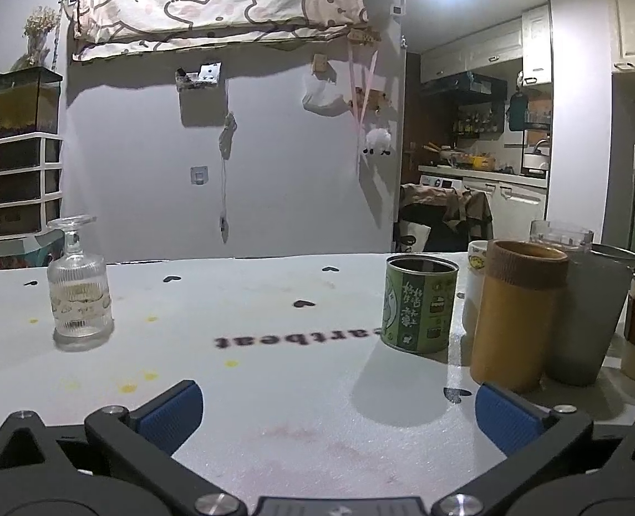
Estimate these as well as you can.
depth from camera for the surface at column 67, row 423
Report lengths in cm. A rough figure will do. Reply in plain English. In this image, the depth of the surface at column 67, row 423 is roughly 24cm.
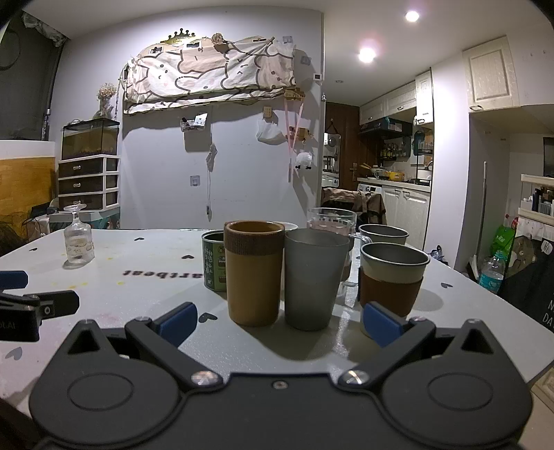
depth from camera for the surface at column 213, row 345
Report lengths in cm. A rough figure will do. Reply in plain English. In this image, the depth of the surface at column 213, row 345 is roughly 26cm.
